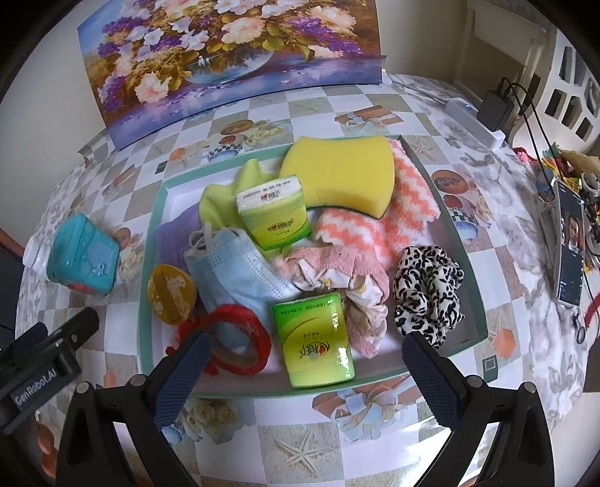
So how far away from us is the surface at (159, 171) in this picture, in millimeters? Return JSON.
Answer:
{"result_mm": 289}
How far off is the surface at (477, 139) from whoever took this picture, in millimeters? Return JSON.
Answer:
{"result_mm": 258}
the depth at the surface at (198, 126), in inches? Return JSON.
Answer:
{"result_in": 12.8}
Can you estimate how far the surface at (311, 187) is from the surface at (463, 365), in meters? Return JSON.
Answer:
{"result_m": 0.207}
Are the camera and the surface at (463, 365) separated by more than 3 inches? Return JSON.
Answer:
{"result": true}
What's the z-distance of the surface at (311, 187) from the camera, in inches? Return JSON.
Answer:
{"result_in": 7.1}
